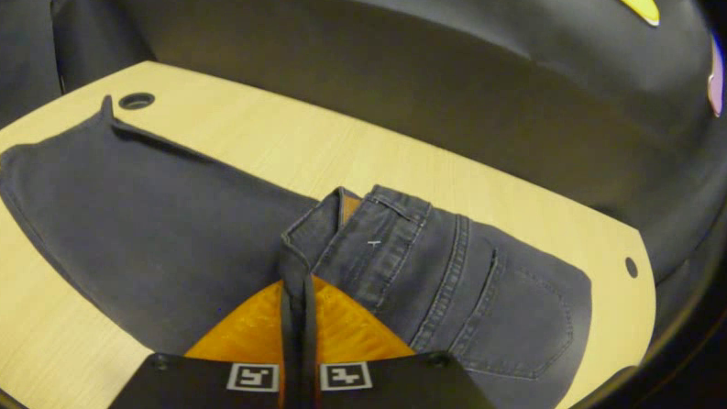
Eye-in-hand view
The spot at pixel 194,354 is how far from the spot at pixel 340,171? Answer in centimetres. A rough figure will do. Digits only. 27
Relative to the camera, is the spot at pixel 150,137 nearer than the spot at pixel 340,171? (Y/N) Y
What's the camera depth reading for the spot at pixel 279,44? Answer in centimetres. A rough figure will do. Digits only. 31
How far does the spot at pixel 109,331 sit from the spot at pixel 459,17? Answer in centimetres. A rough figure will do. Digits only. 44
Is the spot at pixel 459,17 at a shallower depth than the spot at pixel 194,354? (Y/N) N
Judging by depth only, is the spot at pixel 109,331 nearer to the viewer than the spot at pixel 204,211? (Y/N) Y
